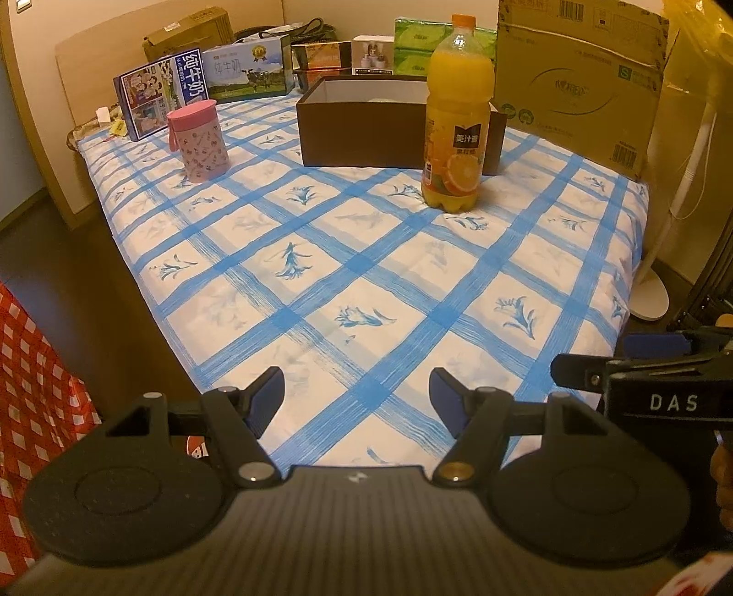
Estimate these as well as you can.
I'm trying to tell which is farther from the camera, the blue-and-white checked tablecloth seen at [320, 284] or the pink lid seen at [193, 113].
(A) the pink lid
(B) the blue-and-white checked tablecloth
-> A
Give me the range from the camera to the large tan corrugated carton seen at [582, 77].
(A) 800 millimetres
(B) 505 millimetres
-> B
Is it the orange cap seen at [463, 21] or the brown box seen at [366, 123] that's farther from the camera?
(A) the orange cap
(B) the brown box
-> B
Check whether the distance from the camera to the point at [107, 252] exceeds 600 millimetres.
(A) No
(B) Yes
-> B
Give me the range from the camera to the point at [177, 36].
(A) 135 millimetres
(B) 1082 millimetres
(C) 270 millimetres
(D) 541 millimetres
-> B
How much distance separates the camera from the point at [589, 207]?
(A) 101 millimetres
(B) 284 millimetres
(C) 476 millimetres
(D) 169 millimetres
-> C
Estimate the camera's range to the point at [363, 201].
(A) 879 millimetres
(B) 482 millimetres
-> B
